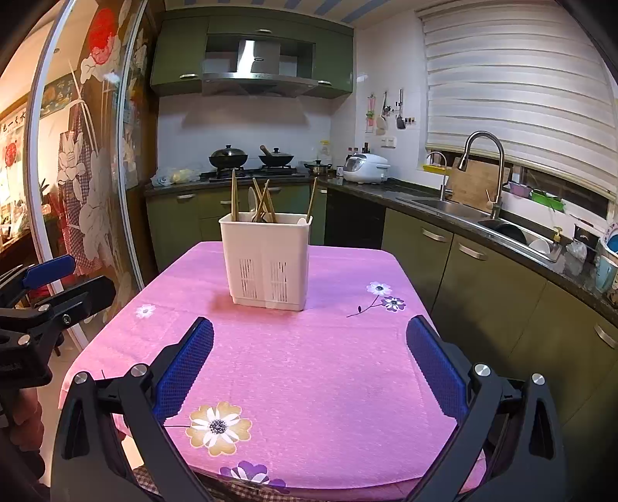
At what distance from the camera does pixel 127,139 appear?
104.0cm

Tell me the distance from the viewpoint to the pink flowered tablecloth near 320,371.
29.1cm

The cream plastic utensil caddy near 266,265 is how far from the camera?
37.6cm

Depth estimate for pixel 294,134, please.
215.2cm

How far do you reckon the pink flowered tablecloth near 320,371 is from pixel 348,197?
122.9cm

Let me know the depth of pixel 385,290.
47.9cm

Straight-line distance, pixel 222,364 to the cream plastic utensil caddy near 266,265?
16.9cm

